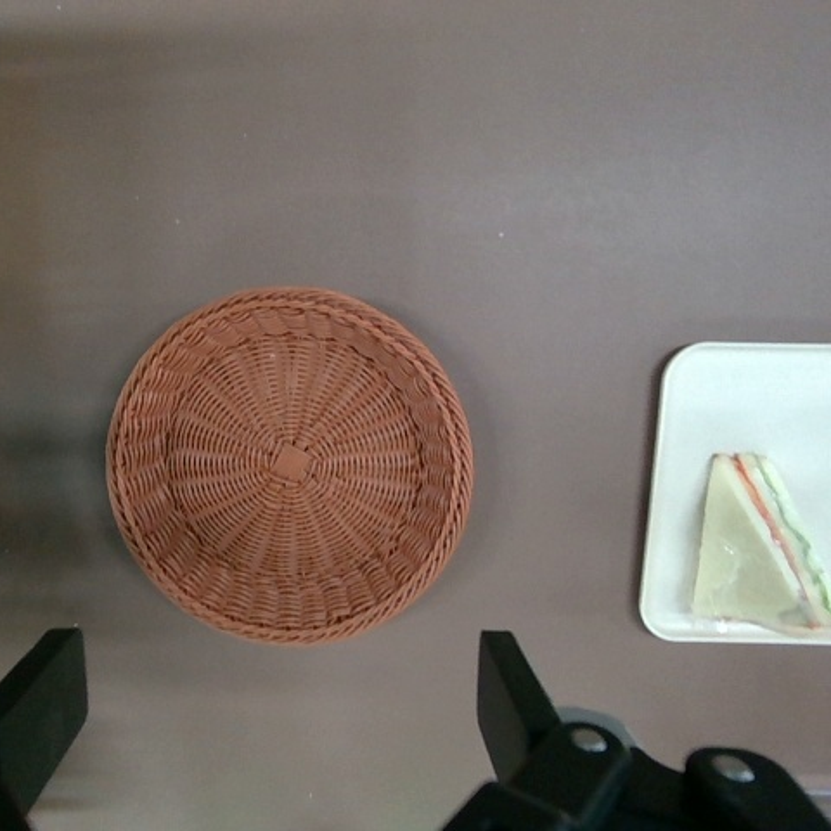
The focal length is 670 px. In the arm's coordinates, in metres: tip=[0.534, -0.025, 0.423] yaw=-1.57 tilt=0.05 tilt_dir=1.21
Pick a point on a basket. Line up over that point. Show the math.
Basket: at (288, 450)
Going straight down, the gripper lands at: (343, 415)
Offset right in the image ≈ -0.047 m
Offset up in the image ≈ -0.030 m
Image right, in the arm's axes = (cos(yaw), sin(yaw)) = (cos(-1.57), sin(-1.57)) = (0.001, -1.000)
Image up, in the arm's axes = (-sin(yaw), cos(yaw)) = (1.000, 0.001)
Move = offset right × image right + offset up × image up = -0.047 × (0.001, -1.000) + (-0.030) × (1.000, 0.001) = (-0.030, 0.047) m
Goal = tip + move = (0.534, -0.025) + (-0.030, 0.047) = (0.504, 0.022) m
Distance to move = √((-0.030)² + 0.047²) = 0.056 m
Lined up to begin with (within 0.02 m)? 0.056 ≥ 0.02, so no
